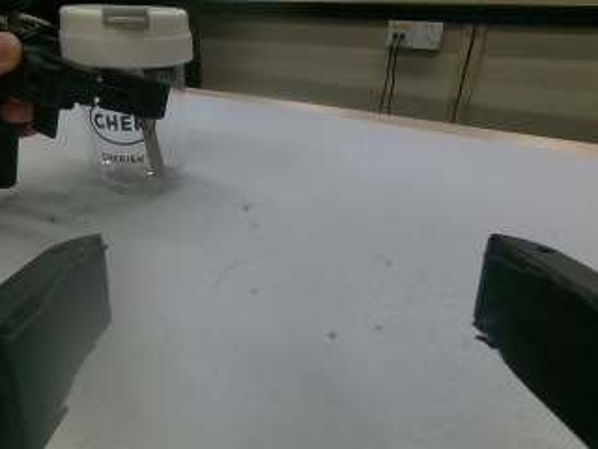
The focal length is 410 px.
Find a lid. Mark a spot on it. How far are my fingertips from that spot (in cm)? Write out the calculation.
Where the fingertips would meet: at (287, 247), depth ≈ 11.2 cm
Lid: at (116, 36), depth ≈ 23.8 cm
Ahead = object depth - fingertip depth = 23.8 - 11.2 = 12.6 cm
Right of the fingertips ≈ -9.0 cm
Down from the fingertips ≈ -11.7 cm
Distance = sqrt(ahead^2 + right^2 + down^2) = sqrt(12.6^2 + (-9.0)^2 + (-11.7)^2) = 19.4 cm
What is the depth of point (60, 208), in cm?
28.9
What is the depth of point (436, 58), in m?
1.32
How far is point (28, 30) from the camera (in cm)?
24.0
